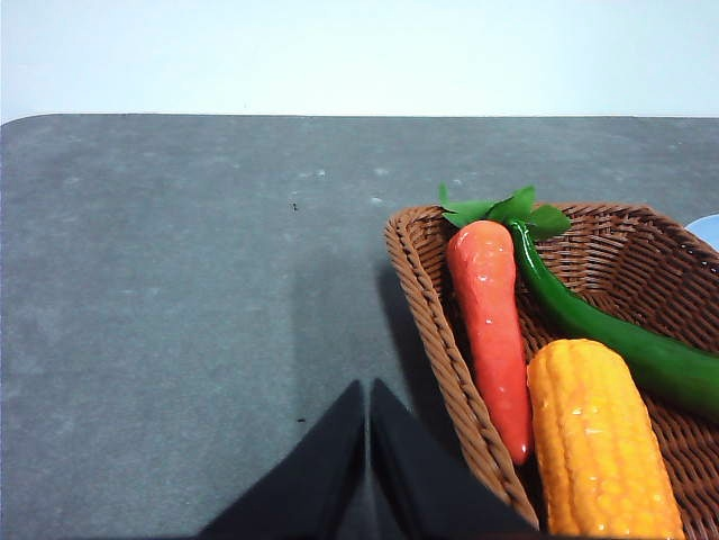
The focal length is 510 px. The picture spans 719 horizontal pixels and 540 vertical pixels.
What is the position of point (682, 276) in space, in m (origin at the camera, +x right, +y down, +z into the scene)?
(0.192, 0.004, 0.319)

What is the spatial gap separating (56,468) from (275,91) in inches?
22.16

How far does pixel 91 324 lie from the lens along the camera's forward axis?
32.2 centimetres

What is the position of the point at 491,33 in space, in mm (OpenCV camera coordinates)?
(158, -318, 692)

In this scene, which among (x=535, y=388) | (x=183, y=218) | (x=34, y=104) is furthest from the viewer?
(x=34, y=104)

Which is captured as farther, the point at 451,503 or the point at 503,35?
the point at 503,35

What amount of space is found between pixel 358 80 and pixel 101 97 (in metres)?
0.335

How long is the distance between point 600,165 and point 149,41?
569 millimetres

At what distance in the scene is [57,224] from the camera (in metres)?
0.424

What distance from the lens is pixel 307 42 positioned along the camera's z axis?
66.3cm

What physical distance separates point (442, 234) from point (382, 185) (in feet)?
0.685

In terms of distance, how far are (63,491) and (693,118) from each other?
93.2 centimetres

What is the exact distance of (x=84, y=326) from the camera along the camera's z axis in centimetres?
32.0

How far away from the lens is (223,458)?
24.7 cm

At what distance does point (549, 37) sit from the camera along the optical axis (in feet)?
2.322

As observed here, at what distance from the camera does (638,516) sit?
168 mm

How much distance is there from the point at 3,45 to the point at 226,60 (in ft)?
0.854

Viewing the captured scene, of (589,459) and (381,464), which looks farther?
(589,459)

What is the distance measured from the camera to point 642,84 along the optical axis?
0.769 metres

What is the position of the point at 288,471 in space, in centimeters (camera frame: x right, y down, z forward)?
(-1.4, 3.3, 8.3)

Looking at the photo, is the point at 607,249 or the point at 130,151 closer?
the point at 607,249

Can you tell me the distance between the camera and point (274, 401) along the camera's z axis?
10.98 inches

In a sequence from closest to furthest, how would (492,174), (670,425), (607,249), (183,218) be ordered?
(670,425)
(607,249)
(183,218)
(492,174)
